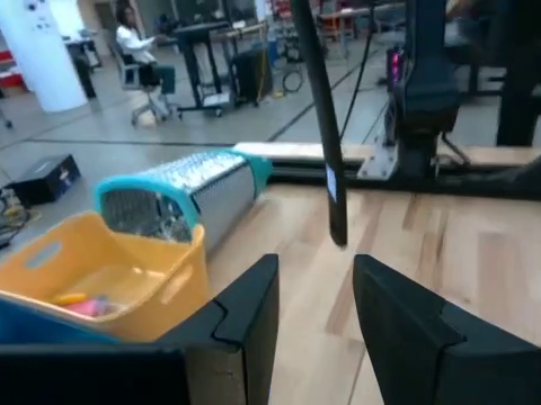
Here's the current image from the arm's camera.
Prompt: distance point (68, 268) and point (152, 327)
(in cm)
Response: 19.2

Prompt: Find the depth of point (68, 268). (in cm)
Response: 44.6

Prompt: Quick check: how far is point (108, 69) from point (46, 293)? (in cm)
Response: 629.5

